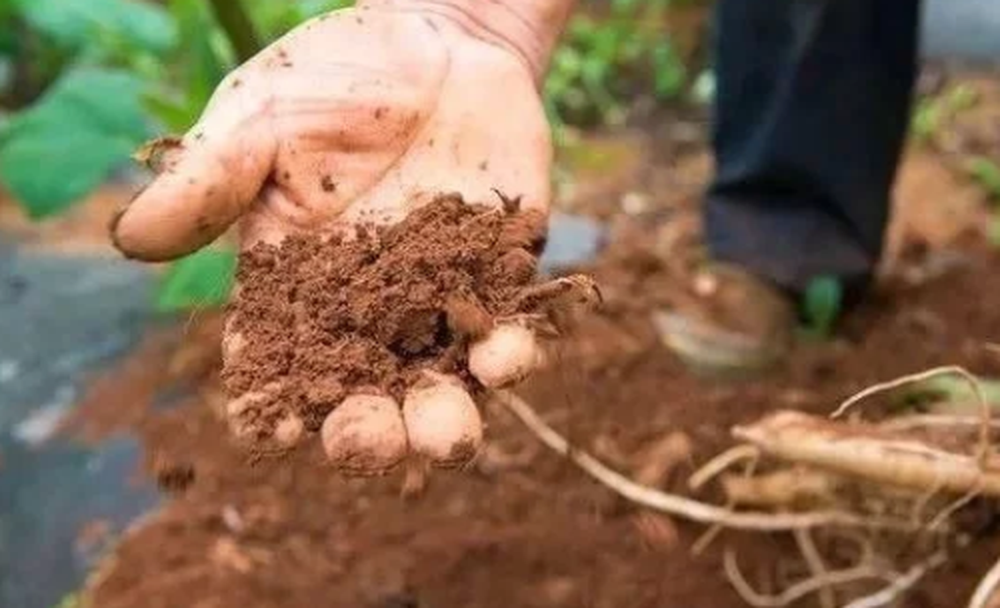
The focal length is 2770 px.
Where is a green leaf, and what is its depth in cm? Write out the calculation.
Pixel: (197, 281)
Edges: (157, 305), (235, 261)
Apparent size = √((235 - 157)² + (305 - 261)²) = 90 px
True size ≈ 3.7 cm
Depth = focal length · true size / apparent size = 2770 · 3.7 / 90 = 113.9 cm
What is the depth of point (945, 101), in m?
1.599
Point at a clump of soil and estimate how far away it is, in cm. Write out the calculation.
Pixel: (377, 309)
Edges: (225, 373), (545, 233)
Apparent size = √((545 - 225)² + (373 - 233)²) = 349 px
True size ≈ 10.6 cm
Depth = focal length · true size / apparent size = 2770 · 10.6 / 349 = 84.1 cm
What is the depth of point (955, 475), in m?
0.918
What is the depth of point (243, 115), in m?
0.857
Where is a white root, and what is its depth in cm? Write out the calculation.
Pixel: (685, 503)
Edges: (497, 399), (913, 531)
Apparent size = √((913 - 497)² + (531 - 399)²) = 436 px
True size ≈ 15.8 cm
Depth = focal length · true size / apparent size = 2770 · 15.8 / 436 = 100.4 cm
